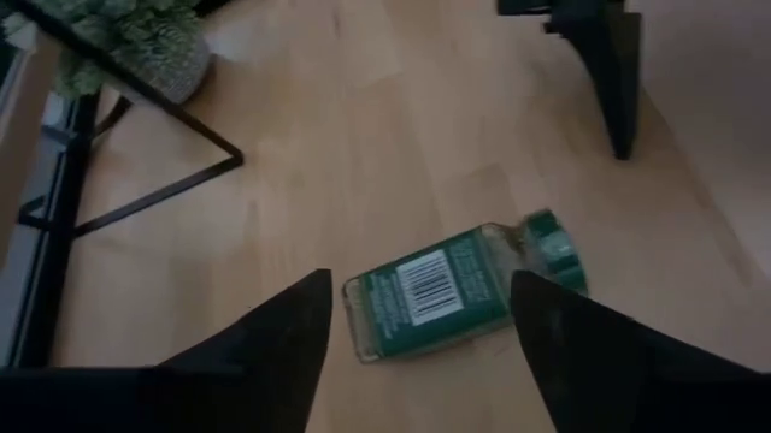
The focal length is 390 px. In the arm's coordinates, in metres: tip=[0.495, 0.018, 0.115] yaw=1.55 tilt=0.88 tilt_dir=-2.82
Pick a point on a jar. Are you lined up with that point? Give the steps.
Jar: at (452, 290)
Going straight down, the gripper lands at: (472, 330)
Error right in the image ~ -0.006 m
Error up in the image ~ 0.016 m
Image right, in the arm's axes = (cos(yaw), sin(yaw)) = (cos(1.55), sin(1.55)) = (0.021, 1.000)
Image up, in the arm's axes = (-sin(yaw), cos(yaw)) = (-1.000, 0.021)
Move = error right * image right + error up * image up = -0.006 * (0.021, 1.000) + 0.016 * (-1.000, 0.021) = (-0.016, -0.006) m
Goal = tip + move = (0.495, 0.018) + (-0.016, -0.006) = (0.479, 0.012) m
Length of the move = sqrt((-0.016)**2 + (-0.006)**2) = 0.017 m
Lined up (within 0.02 m)? 0.017 < 0.02, so yes
